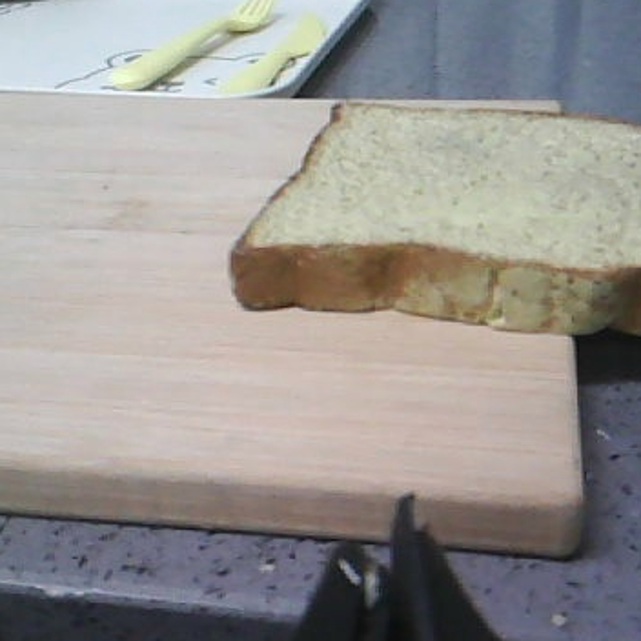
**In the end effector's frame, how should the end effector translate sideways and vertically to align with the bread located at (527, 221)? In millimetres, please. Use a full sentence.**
To center the bread located at (527, 221) on the tool axis, the gripper moves 39 millimetres to the right and 21 millimetres up.

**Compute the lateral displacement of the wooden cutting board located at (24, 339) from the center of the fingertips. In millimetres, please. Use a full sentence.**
In the left-right direction, the wooden cutting board located at (24, 339) is displaced from the claw by 94 millimetres to the left.

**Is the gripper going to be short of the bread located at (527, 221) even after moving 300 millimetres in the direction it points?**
no

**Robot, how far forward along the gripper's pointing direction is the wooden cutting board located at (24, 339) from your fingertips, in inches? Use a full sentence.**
The along-axis distance from the fingertips to the wooden cutting board located at (24, 339) works out to 4.9 inches.

